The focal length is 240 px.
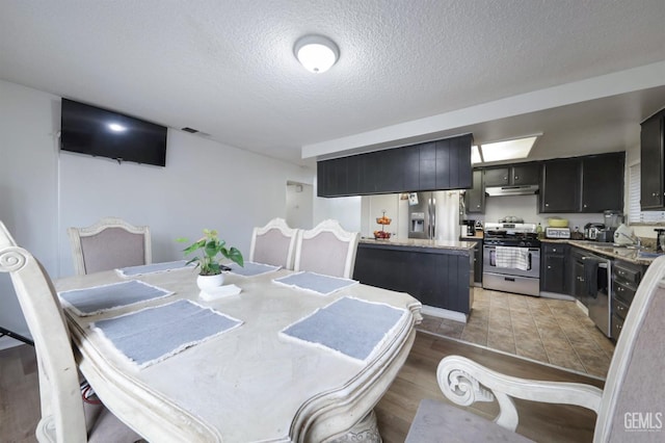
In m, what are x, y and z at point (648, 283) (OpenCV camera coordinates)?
(0.75, 0.15, 0.56)

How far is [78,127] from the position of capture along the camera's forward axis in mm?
2348

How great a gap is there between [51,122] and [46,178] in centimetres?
54

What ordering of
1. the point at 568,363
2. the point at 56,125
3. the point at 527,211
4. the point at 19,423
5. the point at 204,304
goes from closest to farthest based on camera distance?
1. the point at 204,304
2. the point at 19,423
3. the point at 568,363
4. the point at 56,125
5. the point at 527,211

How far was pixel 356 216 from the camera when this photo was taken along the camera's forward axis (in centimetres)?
411

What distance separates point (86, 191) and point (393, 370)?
11.0ft

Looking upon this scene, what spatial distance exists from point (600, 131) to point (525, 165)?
1.48 meters

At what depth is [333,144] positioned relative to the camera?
11.5 ft

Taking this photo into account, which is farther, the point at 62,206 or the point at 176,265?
the point at 62,206

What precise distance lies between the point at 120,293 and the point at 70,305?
19cm

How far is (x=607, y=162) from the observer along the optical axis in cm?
358

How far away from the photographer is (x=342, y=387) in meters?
0.54

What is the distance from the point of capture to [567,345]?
2186 mm

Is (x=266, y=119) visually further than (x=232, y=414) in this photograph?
Yes

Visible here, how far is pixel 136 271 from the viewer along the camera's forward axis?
1.65 m

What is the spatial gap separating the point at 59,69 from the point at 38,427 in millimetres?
2434

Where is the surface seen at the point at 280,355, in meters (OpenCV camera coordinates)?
(-0.15, 0.38, 0.67)

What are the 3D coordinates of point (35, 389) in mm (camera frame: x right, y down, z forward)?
(-1954, 1105, 1565)

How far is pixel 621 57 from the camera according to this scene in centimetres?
165

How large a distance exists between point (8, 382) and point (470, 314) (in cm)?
407

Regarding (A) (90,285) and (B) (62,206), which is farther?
(B) (62,206)

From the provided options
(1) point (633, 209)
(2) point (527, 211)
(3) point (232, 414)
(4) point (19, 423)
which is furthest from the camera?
(2) point (527, 211)

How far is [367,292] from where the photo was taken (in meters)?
1.24
